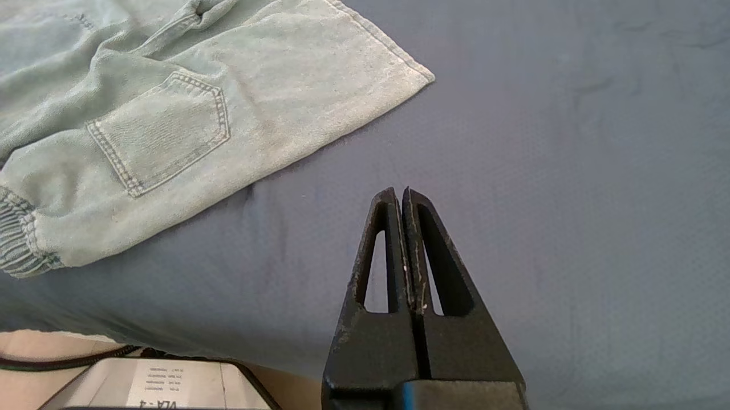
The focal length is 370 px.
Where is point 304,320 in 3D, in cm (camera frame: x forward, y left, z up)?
(34.6, 5.8, -10.9)

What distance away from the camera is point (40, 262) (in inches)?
13.93

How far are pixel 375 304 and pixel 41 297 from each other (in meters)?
0.355

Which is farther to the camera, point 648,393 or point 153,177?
point 153,177

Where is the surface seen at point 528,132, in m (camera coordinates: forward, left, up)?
(0.400, -0.177, 0.080)

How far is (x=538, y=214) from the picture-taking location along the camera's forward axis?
358 millimetres

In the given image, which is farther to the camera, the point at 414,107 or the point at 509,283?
the point at 414,107

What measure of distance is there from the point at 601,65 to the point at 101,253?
590 mm

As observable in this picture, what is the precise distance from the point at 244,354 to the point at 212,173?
0.198 meters

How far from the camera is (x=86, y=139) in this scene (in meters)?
0.397

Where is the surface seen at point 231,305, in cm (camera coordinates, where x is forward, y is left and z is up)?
(35.7, 13.2, -9.8)

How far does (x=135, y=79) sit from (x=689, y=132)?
2.078ft

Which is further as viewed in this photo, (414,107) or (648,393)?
(414,107)

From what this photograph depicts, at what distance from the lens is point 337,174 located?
385 millimetres

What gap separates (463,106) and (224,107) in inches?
11.01

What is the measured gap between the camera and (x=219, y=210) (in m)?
0.378

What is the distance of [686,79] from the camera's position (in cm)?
42.5

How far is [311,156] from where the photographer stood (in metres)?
0.395

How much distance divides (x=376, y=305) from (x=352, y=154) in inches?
6.39

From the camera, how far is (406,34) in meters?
0.479

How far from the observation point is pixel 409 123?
41.2 centimetres
